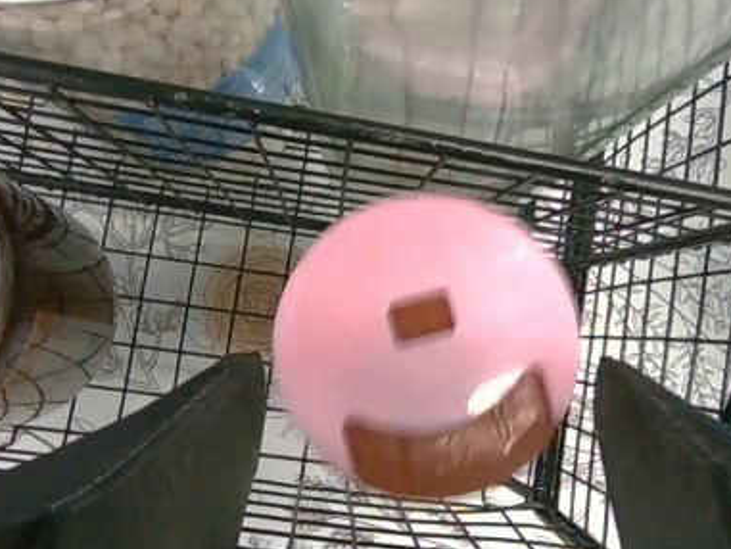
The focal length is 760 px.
Question: i need the depth for the surface at column 2, row 33
Use metres.
Answer: It's about 0.095 m away.

Question: How far away does the surface at column 551, row 361 sit from the point where this was shot (metres)?
Answer: Roughly 0.116 m from the viewpoint.

Question: Now determine: the surface at column 48, row 286 or the surface at column 210, row 377, which is farther from the camera?
Answer: The surface at column 48, row 286 is further.

Question: Give the 3D distance separating the surface at column 551, row 361 and the surface at column 25, row 534. Use metres.
Answer: That's roughly 0.076 m.

